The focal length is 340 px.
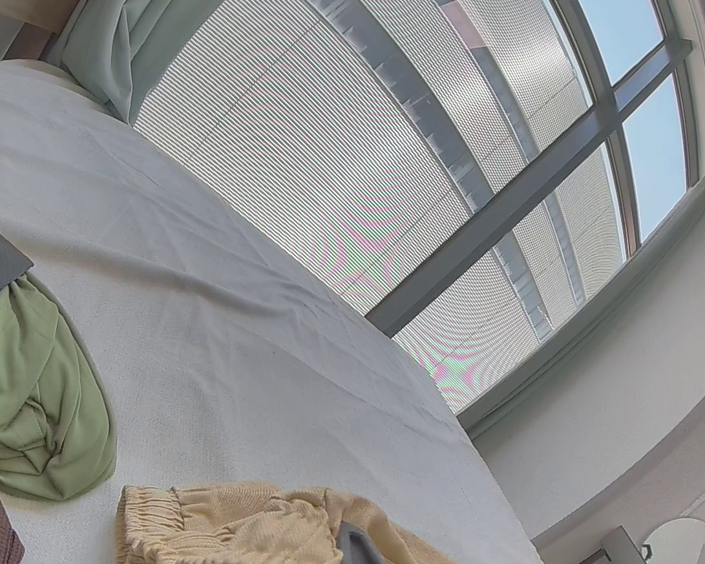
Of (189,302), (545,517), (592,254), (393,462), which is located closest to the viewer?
(189,302)

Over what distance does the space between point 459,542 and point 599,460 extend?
1705mm

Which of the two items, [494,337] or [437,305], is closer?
[437,305]

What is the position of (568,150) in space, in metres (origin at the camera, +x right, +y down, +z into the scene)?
(1.019, -0.659, 1.449)

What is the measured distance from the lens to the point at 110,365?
221 millimetres

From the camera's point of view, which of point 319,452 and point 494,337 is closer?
point 319,452

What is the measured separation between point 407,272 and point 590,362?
4.538 ft

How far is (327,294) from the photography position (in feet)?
3.740

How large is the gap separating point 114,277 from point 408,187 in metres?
1.215

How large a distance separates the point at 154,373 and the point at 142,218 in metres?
0.307

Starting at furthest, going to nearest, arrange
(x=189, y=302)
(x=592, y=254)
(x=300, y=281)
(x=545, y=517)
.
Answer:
(x=592, y=254), (x=545, y=517), (x=300, y=281), (x=189, y=302)

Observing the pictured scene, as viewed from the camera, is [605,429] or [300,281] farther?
[605,429]

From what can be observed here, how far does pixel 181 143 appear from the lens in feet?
3.175

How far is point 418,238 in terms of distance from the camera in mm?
1503

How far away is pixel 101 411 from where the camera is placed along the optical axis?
16.1 centimetres

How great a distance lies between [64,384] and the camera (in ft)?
0.481

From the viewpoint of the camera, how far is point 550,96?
1391 mm

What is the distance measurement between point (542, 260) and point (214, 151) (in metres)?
1.621

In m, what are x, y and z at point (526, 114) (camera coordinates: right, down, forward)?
(0.779, -0.775, 1.393)

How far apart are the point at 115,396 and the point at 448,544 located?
51.0 centimetres

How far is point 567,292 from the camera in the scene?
1884 mm

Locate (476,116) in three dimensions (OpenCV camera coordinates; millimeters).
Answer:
(507, -688, 1316)

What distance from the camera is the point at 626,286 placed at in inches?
73.03
